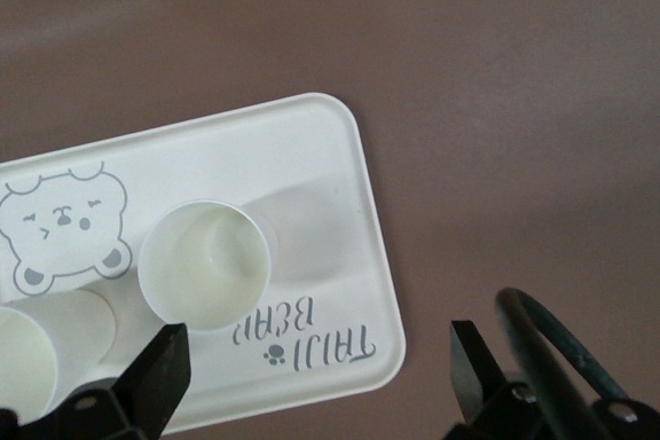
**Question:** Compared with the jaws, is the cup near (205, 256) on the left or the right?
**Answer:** left

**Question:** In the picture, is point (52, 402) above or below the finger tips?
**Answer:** below

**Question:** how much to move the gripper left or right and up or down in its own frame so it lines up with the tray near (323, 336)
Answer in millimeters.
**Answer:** left 6 millimeters; down 84 millimeters

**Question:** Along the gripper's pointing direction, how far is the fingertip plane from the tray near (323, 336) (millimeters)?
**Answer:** 156 millimeters

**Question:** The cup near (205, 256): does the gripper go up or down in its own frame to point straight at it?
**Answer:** down

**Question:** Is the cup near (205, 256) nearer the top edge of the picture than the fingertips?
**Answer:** yes

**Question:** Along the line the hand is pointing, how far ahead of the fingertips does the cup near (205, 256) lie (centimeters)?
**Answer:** 16.7 centimeters

